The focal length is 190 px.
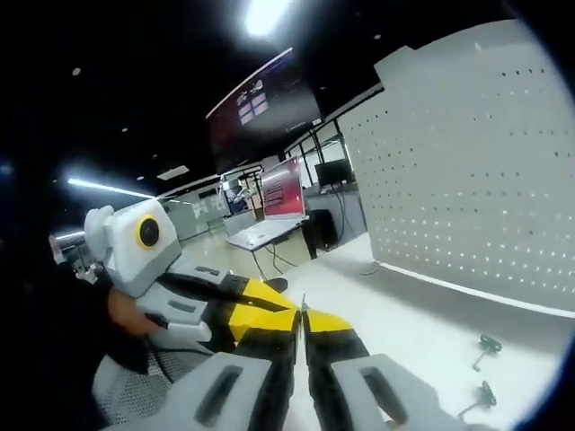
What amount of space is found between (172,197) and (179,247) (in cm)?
605.0

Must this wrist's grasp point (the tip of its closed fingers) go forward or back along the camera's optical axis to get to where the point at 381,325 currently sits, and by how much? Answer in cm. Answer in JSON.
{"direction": "forward", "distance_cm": 13.0}

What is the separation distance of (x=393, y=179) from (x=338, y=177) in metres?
2.632

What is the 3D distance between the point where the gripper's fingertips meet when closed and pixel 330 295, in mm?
294

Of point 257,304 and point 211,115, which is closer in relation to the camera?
point 257,304

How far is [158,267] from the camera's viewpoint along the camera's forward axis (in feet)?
0.414

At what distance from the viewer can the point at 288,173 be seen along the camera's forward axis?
75.7 cm

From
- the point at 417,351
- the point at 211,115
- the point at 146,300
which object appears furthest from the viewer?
the point at 211,115

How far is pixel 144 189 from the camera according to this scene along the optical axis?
4.286 m

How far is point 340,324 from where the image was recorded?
82mm

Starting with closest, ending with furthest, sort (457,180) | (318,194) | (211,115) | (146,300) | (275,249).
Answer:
(146,300) → (457,180) → (211,115) → (318,194) → (275,249)

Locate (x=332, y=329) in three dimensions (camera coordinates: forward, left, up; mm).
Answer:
(77, -16, -51)

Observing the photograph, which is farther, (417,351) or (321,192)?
(321,192)

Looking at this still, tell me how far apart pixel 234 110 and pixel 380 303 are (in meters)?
0.889

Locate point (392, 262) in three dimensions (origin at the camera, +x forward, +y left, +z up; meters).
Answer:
(0.398, -0.217, -0.098)

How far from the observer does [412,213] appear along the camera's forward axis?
308 millimetres

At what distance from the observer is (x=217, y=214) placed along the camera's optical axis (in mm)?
5342

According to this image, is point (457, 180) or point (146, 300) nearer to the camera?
point (146, 300)

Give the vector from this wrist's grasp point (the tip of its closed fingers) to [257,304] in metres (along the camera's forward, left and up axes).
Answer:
(0.005, 0.043, -0.009)

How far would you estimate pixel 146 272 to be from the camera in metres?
0.111

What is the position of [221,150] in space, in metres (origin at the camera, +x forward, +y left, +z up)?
(0.836, 0.380, 0.344)

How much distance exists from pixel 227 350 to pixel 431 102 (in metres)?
0.379

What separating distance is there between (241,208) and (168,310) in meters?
4.898

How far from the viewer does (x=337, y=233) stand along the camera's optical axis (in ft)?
8.670

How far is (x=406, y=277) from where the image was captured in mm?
355

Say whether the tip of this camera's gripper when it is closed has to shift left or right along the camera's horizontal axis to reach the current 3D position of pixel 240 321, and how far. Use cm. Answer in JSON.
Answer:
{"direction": "left", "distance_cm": 5.0}

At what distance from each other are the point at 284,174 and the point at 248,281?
68.4 centimetres
